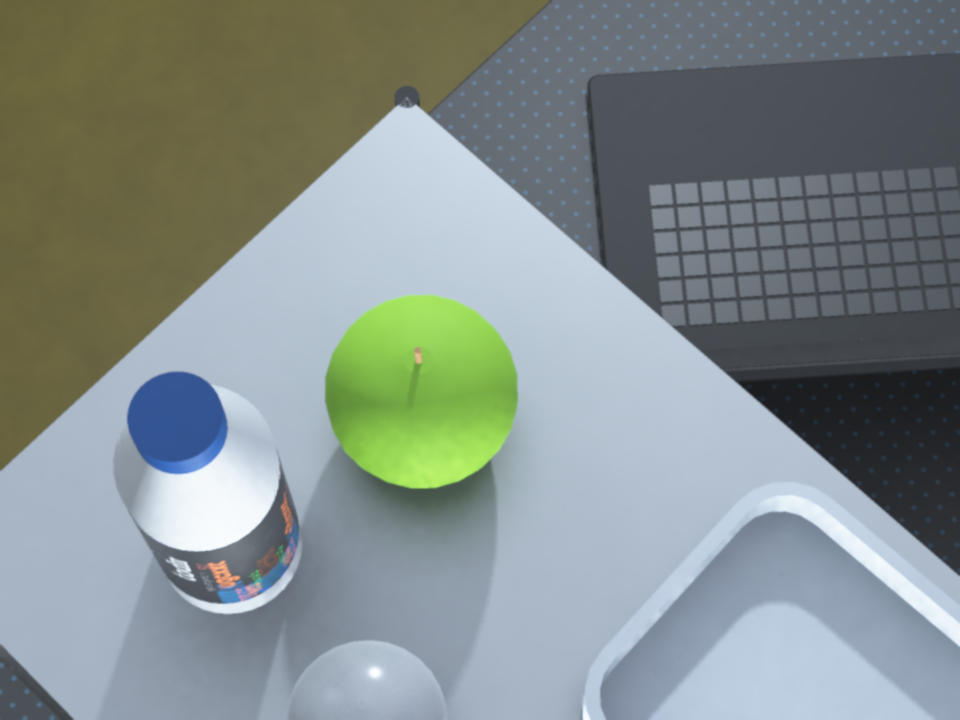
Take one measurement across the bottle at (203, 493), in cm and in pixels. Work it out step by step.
Actual span ~ 5.1 cm
Edges: (137, 526), (278, 456)
Apparent span = sqrt((278 - 137)**2 + (526 - 456)**2) = 157 px
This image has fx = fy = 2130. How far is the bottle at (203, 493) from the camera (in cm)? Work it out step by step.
Depth = focal length * actual span / apparent span = 2130 * 5.1 / 157 = 69.2 cm
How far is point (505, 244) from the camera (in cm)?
84.6
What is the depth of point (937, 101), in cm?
157.9
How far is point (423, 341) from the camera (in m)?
0.761
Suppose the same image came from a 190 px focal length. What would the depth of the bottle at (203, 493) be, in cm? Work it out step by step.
Depth = focal length * actual span / apparent span = 190 * 5.1 / 157 = 6.2 cm
